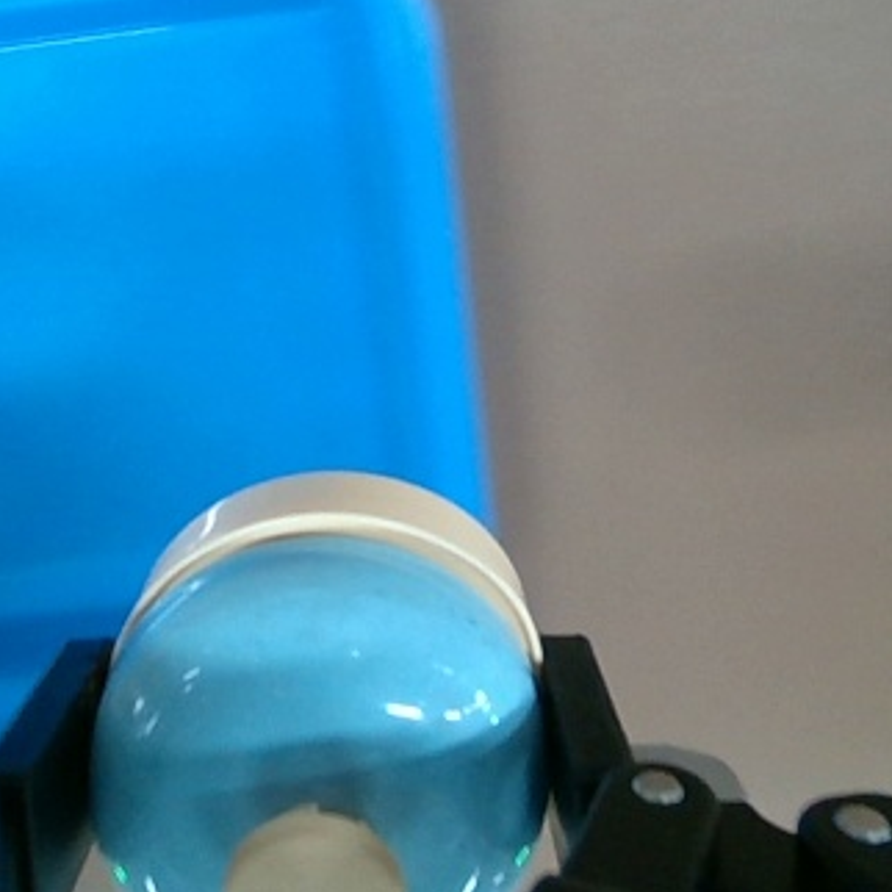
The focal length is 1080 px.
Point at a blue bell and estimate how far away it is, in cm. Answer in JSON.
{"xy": [319, 732], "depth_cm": 12.2}
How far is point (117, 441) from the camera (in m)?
0.35
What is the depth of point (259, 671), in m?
0.12
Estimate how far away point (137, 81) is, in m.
0.32
